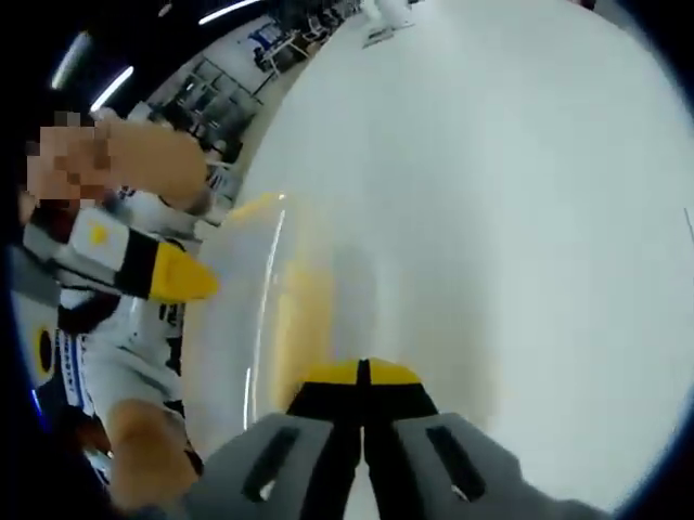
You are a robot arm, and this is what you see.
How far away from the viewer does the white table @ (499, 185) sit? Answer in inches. 5.0in.
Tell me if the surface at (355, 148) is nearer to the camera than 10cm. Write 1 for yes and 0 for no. 0
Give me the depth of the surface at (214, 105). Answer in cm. 223.1cm.
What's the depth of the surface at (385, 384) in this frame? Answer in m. 0.085m.
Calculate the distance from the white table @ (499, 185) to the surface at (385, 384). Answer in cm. 13.8cm.
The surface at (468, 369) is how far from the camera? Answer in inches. 4.2in.
